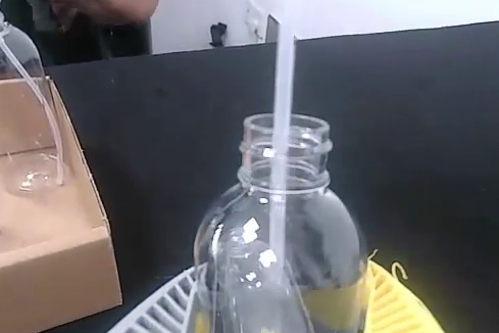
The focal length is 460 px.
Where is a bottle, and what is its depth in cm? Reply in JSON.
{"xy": [245, 303], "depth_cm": 10.7}
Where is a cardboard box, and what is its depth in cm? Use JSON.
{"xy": [63, 278], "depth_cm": 23.0}
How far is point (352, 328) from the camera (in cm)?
11.0
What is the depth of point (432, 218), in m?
0.333
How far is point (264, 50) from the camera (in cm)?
54.0
